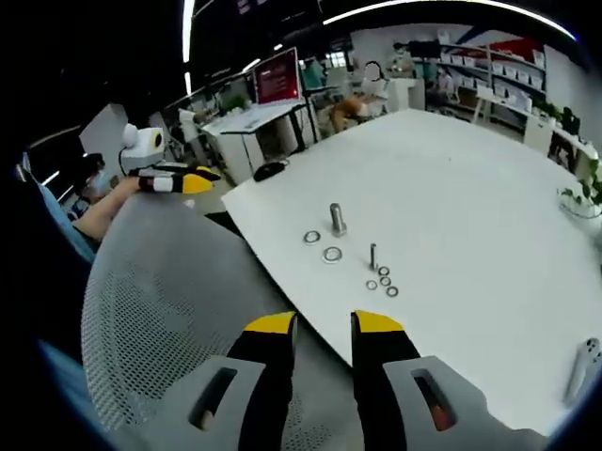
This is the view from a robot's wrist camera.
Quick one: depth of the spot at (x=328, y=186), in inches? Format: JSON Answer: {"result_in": 20.7}
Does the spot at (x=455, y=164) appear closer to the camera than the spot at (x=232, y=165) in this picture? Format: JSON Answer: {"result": true}
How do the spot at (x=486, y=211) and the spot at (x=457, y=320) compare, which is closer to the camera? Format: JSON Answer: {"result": "spot at (x=457, y=320)"}
